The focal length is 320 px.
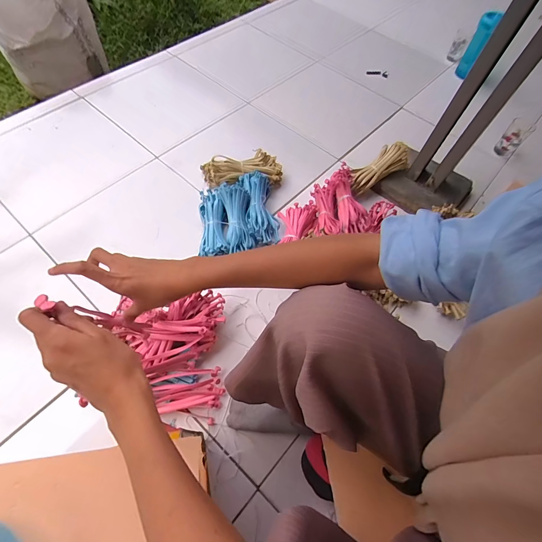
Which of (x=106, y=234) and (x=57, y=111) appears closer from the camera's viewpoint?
(x=106, y=234)

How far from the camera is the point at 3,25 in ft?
3.27

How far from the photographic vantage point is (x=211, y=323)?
2.095 feet

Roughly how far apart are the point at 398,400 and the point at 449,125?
716 millimetres

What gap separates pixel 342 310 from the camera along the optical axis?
0.30 m

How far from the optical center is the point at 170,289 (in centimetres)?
34.7

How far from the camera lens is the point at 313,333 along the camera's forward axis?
29.9 cm

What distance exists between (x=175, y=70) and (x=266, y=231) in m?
0.86

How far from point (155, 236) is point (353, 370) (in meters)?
0.68

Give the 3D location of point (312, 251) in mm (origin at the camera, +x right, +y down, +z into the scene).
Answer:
(44, -21, 335)

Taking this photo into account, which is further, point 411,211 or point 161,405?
point 411,211

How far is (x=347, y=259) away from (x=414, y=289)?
0.236 ft

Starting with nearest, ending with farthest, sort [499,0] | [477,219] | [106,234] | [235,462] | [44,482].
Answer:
[477,219] → [44,482] → [235,462] → [106,234] → [499,0]

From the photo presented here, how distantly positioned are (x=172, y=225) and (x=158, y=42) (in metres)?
1.35

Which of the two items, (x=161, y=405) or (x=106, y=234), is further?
(x=106, y=234)

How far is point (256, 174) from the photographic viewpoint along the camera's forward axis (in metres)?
0.83

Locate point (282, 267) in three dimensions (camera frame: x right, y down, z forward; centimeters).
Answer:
(1.2, -0.4, 34.3)

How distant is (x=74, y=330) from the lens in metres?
0.29

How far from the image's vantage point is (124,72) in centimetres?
113.0

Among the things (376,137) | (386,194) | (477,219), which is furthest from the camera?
(376,137)

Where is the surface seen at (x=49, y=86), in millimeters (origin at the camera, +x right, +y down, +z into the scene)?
(-840, -699, 1196)

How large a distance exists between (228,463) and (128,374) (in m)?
0.41

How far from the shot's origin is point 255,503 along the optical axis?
55.6cm
